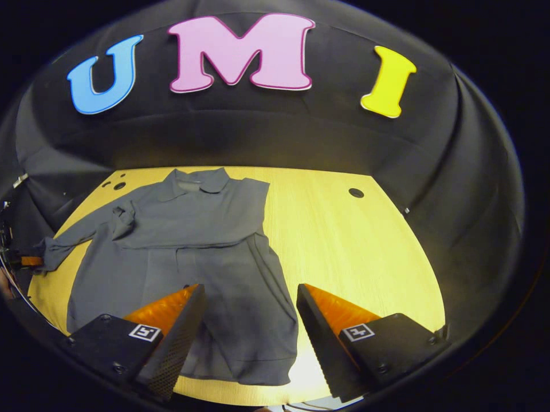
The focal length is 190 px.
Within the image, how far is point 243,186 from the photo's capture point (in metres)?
0.477

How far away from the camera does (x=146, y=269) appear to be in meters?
0.274

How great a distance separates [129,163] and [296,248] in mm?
714

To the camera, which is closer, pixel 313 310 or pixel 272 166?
pixel 313 310

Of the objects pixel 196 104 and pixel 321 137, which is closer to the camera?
pixel 196 104

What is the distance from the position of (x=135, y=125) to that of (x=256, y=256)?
572 mm

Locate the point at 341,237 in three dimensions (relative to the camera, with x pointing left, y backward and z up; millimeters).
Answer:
(-165, -422, -84)

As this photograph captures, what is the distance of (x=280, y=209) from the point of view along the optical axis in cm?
48.7

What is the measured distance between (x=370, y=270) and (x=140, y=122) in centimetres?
77.0

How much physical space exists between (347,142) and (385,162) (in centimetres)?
22.6

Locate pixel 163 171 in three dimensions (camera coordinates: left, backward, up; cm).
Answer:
(42.0, -59.7, 15.6)

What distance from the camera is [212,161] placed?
23.61 inches

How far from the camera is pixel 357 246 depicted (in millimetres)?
398

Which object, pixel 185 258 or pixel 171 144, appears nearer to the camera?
pixel 185 258

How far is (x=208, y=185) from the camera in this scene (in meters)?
0.523

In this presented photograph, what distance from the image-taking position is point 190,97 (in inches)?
14.55

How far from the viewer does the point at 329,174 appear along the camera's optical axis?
680 mm

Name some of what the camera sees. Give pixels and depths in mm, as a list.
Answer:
- garment (193, 252): 328 mm
